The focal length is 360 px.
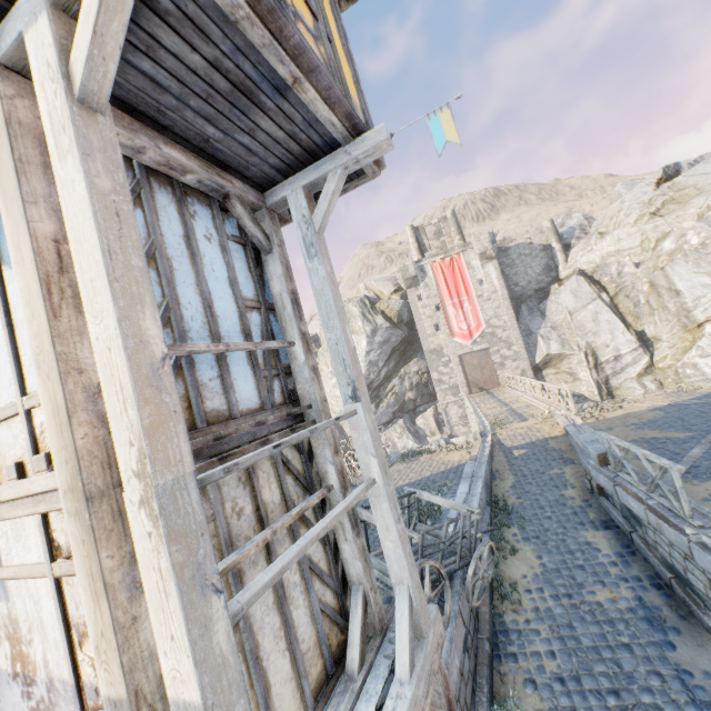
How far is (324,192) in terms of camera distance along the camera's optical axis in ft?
14.7

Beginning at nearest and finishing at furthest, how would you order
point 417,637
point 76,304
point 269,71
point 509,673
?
point 76,304 < point 269,71 < point 417,637 < point 509,673

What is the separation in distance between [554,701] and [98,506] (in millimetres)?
8046

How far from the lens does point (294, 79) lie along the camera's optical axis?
10.5ft

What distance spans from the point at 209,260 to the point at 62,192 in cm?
204

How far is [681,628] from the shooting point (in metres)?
6.52

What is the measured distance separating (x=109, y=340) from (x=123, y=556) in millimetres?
1313

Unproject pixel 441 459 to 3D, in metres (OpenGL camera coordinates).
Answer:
(3.69, -4.45, -15.24)

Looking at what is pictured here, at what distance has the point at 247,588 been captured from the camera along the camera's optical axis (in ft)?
7.70

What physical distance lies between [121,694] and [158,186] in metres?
4.13

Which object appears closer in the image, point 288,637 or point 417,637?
point 288,637

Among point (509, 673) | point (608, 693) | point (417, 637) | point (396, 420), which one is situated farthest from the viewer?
point (396, 420)

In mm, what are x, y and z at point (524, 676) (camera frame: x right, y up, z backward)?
(3131, -5924, -6570)

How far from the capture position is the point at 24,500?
2.61m

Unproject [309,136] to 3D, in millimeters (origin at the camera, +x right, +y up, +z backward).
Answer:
(-521, 2478, -4016)

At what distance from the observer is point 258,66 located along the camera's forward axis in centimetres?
304

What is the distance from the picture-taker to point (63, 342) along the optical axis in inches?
86.0

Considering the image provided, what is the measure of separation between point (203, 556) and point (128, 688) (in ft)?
2.86

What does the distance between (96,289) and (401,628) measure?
4.37 m

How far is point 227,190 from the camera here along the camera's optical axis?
13.8 feet

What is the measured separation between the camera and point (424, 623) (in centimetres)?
416

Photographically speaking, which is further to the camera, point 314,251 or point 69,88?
point 314,251

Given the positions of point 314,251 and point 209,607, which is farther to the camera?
point 314,251
